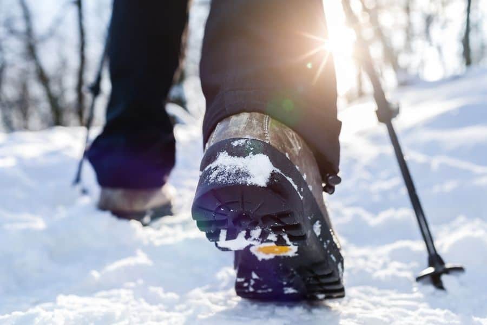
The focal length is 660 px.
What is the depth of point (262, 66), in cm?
66.6
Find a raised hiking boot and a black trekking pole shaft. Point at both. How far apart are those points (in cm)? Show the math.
Raised hiking boot: pixel (268, 210), depth ≈ 58.1 cm
Black trekking pole shaft: pixel (92, 106), depth ≈ 144.3 cm
Gap in the image plane ≈ 39.0 cm
Depth gap = 144.3 − 58.1 = 86.2 cm
Straight-line distance = √(gap in the image plane² + depth gap²) = √(39.0² + 86.2²) = 94.6 cm
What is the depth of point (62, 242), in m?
0.943
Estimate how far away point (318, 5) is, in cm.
70.8
